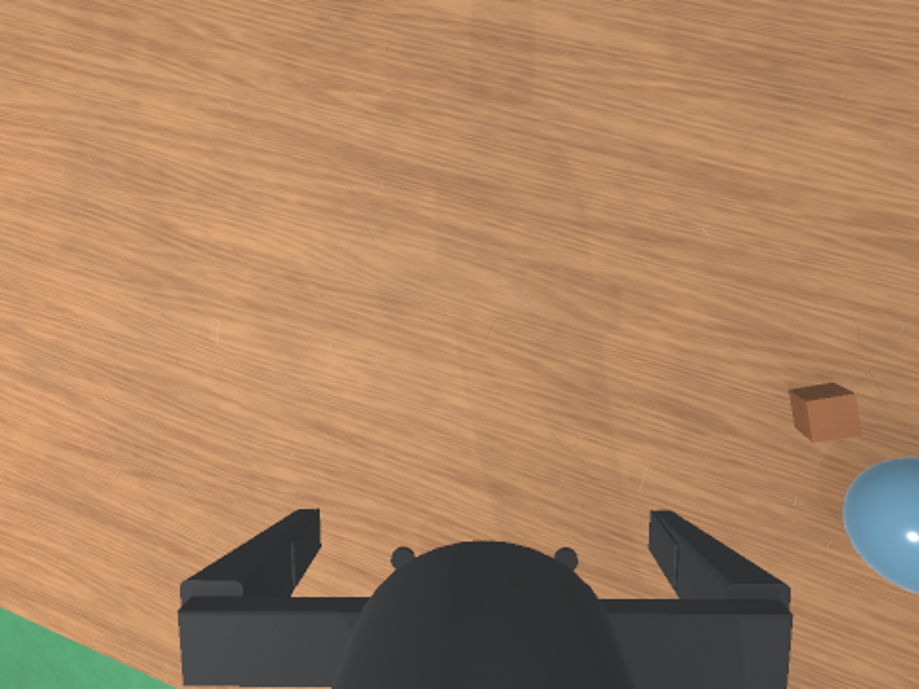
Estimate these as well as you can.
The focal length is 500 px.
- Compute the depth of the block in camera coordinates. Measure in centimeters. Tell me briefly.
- Roughly 25.8 cm.
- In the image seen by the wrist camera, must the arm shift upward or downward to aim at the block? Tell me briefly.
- Camera frame says up.
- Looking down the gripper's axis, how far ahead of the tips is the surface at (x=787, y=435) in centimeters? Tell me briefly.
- About 12.8 cm along the axis.
